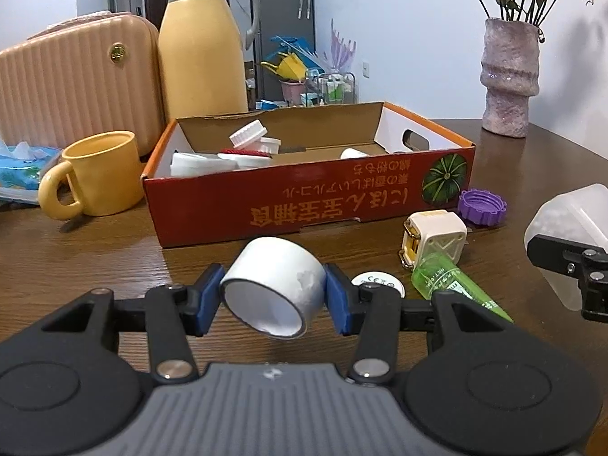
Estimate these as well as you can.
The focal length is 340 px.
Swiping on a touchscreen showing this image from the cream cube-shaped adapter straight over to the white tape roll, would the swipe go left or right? left
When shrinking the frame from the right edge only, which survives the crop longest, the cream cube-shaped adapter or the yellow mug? the yellow mug
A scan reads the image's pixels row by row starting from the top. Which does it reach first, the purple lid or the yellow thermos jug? the yellow thermos jug
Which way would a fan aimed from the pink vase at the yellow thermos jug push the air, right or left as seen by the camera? left
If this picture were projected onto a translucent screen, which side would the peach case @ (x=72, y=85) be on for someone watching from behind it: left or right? right
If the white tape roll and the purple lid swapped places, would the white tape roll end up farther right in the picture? yes
